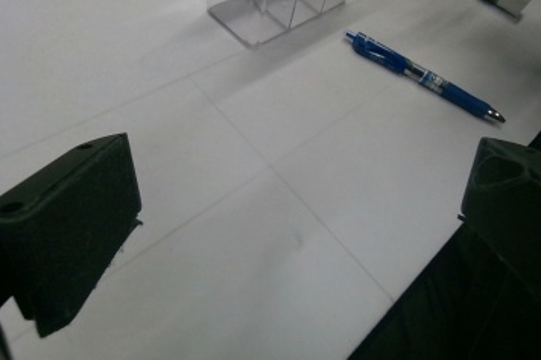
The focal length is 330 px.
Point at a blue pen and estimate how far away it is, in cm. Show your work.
Position in the image: (366, 46)
Opposite edges: (345, 34), (503, 122)
Apparent size = sqrt((503 - 345)**2 + (122 - 34)**2) = 181 px
True size ~ 15.0 cm
Depth = focal length * true size / apparent size = 330 * 15.0 / 181 = 27.3 cm
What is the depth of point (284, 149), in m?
0.220
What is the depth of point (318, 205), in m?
0.205
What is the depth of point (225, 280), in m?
0.173
